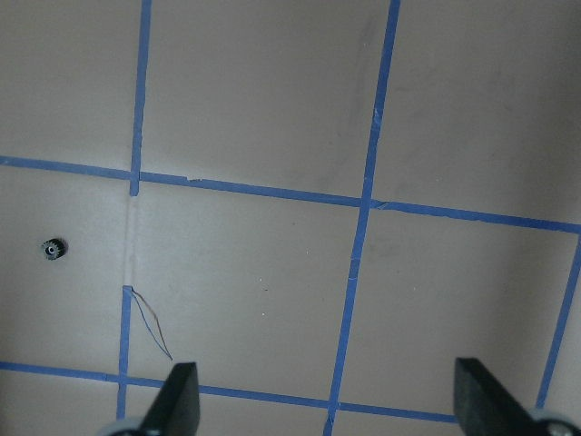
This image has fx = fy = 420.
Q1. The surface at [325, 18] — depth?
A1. 0.416 m

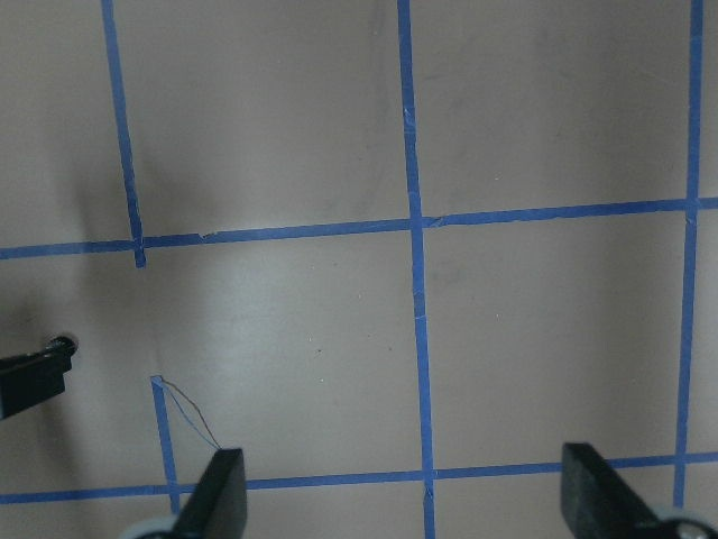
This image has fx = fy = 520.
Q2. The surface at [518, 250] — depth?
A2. 0.457 m

